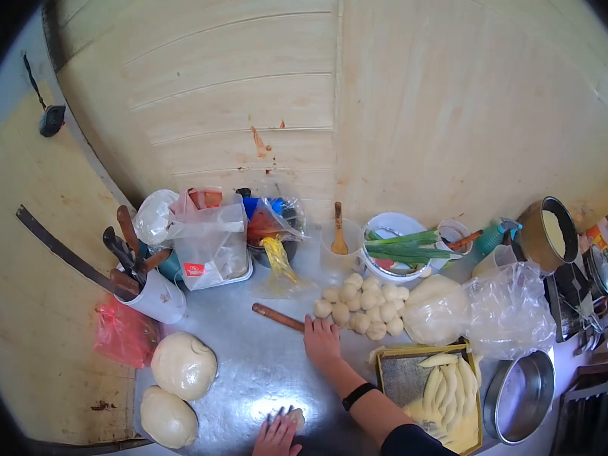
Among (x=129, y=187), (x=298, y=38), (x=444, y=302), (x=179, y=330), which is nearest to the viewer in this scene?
(x=298, y=38)

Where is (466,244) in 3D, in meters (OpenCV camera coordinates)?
(0.502, 0.050, 0.597)

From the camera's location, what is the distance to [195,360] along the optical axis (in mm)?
479

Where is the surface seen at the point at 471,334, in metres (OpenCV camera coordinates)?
(0.431, 0.277, 0.444)

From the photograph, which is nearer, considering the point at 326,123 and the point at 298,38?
the point at 298,38

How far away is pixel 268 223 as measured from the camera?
1.773 feet

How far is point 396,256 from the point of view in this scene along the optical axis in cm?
60.1

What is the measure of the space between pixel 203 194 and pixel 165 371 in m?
0.483

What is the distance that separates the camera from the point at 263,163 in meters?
0.543

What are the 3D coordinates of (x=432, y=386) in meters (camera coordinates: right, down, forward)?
(0.336, 0.423, 0.444)

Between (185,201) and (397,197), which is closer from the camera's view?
(185,201)

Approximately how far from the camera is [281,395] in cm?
47.4

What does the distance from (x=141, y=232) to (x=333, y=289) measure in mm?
548

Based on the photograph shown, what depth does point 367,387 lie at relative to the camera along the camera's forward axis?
0.372 metres

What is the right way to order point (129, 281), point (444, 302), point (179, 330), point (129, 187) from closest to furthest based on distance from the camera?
point (129, 281)
point (444, 302)
point (179, 330)
point (129, 187)

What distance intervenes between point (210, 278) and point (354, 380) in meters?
0.391

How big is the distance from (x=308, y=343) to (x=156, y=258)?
413 millimetres

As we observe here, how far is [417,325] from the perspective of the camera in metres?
0.496

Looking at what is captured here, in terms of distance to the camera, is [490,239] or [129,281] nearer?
[129,281]

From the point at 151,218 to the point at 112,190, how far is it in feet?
0.536

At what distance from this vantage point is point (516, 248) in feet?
1.823

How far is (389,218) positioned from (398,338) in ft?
1.150

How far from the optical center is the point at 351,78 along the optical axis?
1.125ft
